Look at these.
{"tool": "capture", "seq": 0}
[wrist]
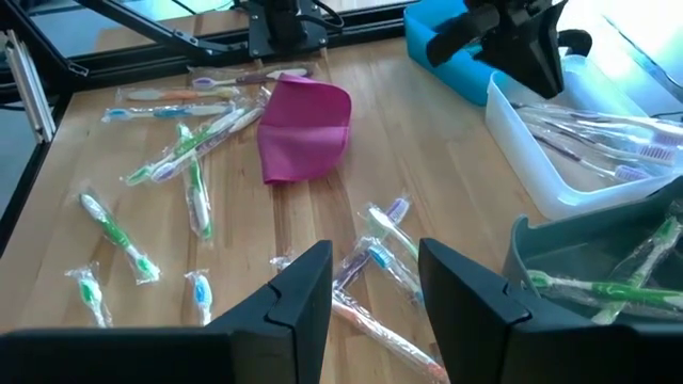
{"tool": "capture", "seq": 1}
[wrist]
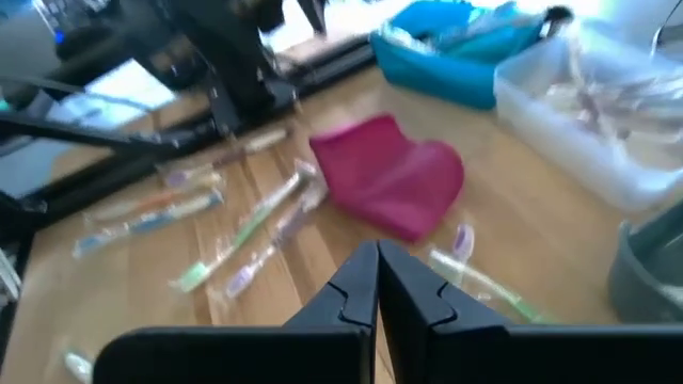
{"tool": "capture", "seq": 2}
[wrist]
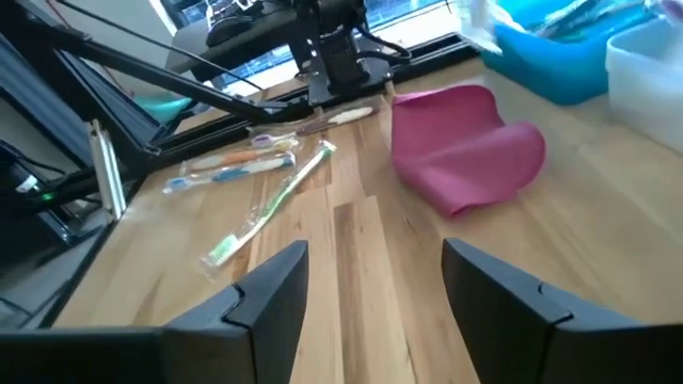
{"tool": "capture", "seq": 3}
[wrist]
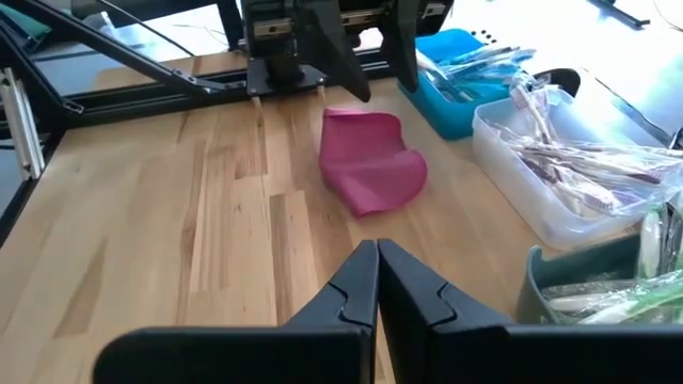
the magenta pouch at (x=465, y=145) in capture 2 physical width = 5.0 inches.
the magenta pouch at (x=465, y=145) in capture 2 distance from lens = 12.2 inches.
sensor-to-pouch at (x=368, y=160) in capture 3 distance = 17.1 inches.
